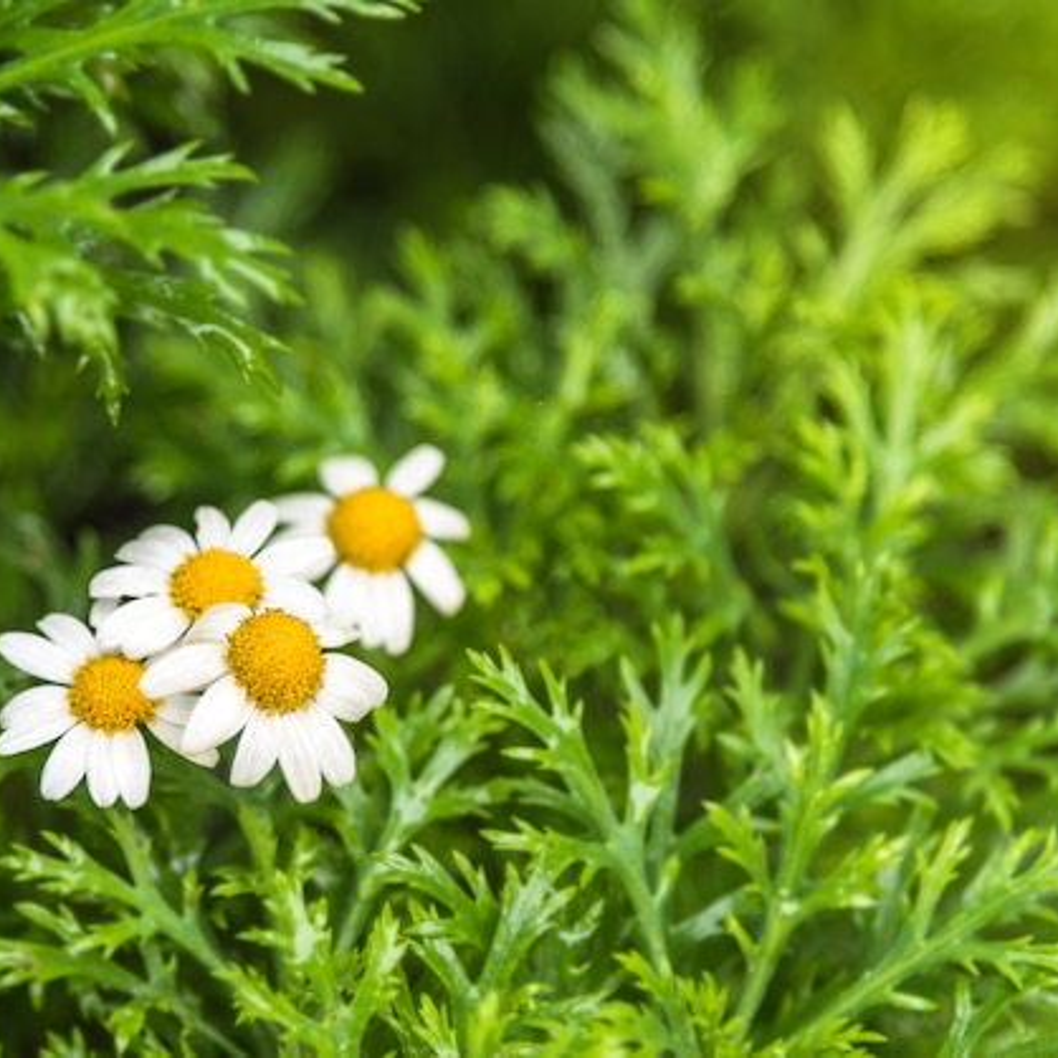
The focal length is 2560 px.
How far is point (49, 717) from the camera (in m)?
0.282
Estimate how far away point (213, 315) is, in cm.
28.8
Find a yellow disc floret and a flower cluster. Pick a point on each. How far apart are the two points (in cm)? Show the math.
Yellow disc floret: at (277, 661), depth ≈ 27.9 cm
Flower cluster: at (239, 634), depth ≈ 28.1 cm
Offset across the image ≈ 0.5 cm
Depth offset = 28.1 − 27.9 = 0.2 cm
Distance = √(offset across the image² + depth offset²) = √(0.5² + 0.2²) = 0.5 cm
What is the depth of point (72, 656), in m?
0.286
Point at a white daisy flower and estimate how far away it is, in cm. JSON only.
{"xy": [269, 694], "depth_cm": 28.0}
